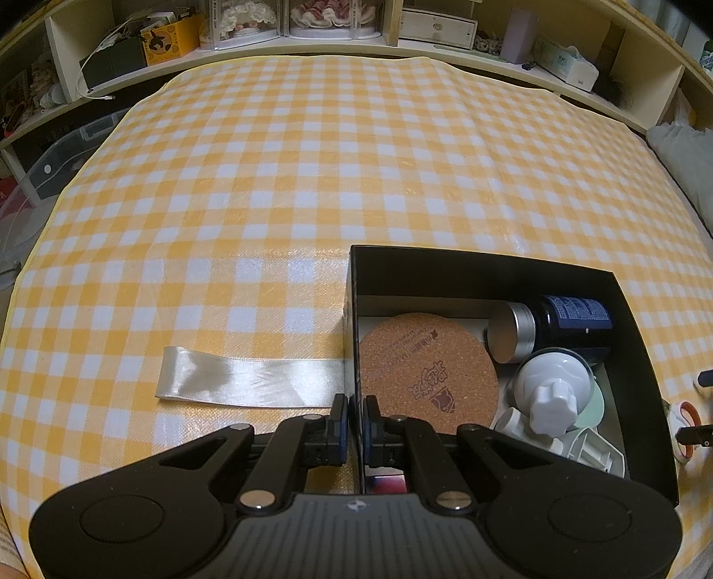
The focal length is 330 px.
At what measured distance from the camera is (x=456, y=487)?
0.063 meters

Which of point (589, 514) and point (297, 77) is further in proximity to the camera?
point (297, 77)

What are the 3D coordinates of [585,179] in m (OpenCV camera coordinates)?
(0.320, -0.203, 0.346)

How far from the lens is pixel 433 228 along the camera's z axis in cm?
27.5

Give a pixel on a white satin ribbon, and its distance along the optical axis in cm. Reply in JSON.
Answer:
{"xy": [250, 379], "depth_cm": 19.5}

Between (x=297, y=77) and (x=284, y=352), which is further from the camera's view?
(x=297, y=77)

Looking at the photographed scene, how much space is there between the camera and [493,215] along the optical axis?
29.1cm

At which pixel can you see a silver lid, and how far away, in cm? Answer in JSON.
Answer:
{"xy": [513, 332], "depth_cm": 18.7}

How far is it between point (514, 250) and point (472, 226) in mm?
45

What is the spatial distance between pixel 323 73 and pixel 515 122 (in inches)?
11.73

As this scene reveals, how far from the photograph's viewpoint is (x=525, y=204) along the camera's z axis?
30.6cm

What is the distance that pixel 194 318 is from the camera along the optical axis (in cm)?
21.3

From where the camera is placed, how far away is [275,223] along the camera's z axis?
258mm

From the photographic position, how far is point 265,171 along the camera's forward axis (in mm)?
285

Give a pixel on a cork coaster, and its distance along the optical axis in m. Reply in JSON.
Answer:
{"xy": [424, 369], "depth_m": 0.203}

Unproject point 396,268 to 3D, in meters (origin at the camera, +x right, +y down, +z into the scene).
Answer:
(0.024, -0.033, 0.188)

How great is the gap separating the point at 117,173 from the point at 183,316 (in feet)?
0.742

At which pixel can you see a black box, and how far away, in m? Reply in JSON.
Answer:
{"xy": [490, 263], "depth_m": 0.186}

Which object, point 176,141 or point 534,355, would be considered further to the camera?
point 176,141

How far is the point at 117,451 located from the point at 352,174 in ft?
0.985

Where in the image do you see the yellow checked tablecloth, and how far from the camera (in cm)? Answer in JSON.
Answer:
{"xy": [311, 177], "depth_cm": 28.6}

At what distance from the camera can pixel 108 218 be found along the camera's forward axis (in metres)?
0.244
